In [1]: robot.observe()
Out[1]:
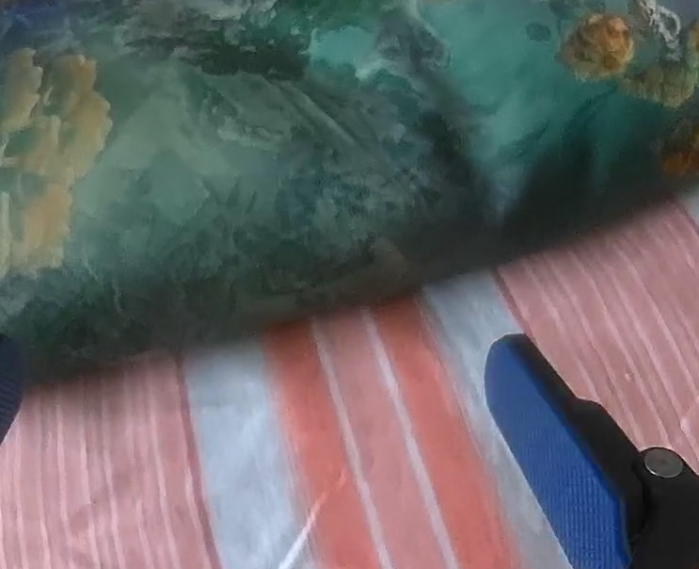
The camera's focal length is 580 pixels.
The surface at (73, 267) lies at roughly 15 centimeters from the camera.
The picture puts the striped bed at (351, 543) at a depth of 18 centimeters.
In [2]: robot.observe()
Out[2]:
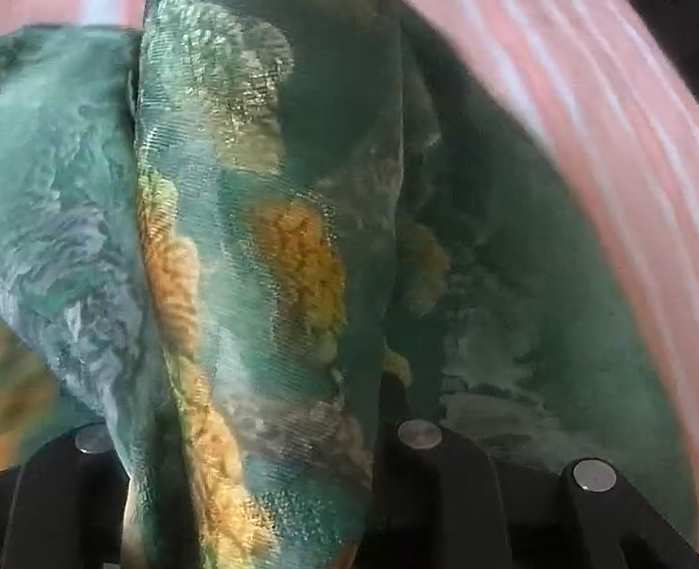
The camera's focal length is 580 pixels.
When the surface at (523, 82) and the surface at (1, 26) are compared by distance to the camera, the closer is the surface at (1, 26).
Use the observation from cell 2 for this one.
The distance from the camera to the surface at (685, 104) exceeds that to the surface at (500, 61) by 20 centimeters.
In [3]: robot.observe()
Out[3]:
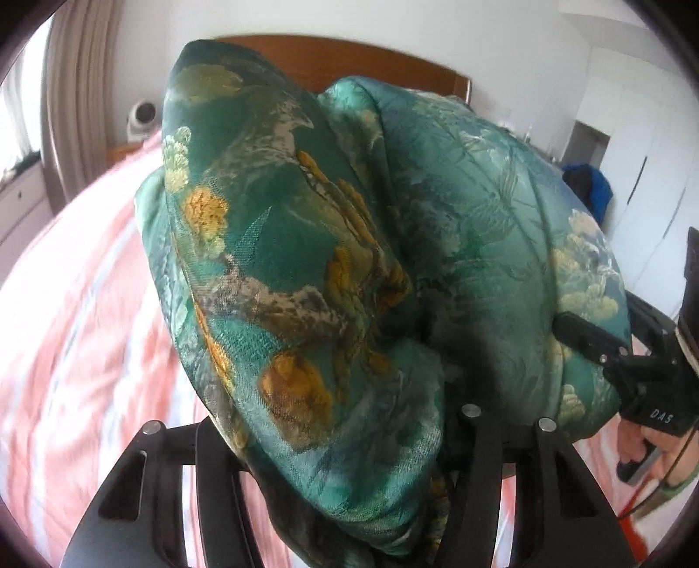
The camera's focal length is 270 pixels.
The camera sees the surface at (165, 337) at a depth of 26 centimeters.
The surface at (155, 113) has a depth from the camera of 115 centimeters.
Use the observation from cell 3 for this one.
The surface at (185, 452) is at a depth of 6 centimeters.
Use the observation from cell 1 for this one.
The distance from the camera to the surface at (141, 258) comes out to 15 centimeters.
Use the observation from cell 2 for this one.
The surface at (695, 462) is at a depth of 41 centimeters.
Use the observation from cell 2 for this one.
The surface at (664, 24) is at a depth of 158 centimeters.
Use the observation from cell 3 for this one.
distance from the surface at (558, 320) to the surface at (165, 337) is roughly 36 centimeters
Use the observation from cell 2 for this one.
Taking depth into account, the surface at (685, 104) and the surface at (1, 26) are 83 centimeters apart.
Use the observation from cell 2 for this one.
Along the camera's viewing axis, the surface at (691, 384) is 45 centimeters out.
